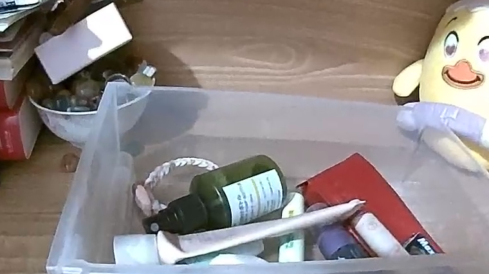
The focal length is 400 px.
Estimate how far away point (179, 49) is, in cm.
36.4
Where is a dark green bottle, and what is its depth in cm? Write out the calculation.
Position in the image: (243, 190)
Endpoints: (144, 226), (283, 177)
Size in the image = sqrt((283 - 144)^2 + (226 - 177)^2) = 147 px
Physical size ≈ 9.2 cm
Distance from the camera = focal length * physical size / size in the image = 400 * 9.2 / 147 = 25.0 cm
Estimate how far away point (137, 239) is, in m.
0.207
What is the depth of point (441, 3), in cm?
36.9
